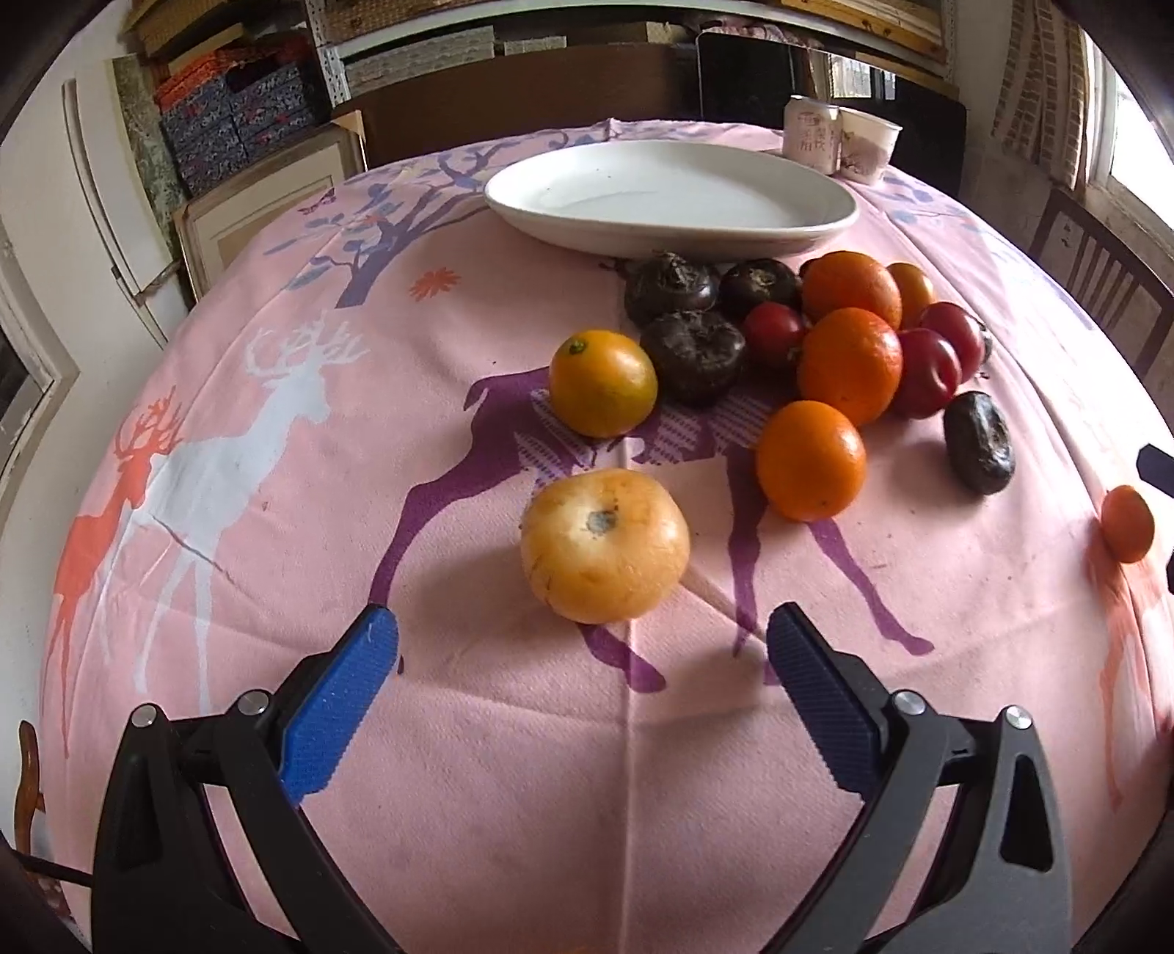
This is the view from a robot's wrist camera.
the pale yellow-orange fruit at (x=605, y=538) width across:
1.6 in.
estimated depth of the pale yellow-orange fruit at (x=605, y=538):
4.1 in.
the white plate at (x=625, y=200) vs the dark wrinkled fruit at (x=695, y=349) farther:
The white plate.
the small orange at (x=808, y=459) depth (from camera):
4.6 in.
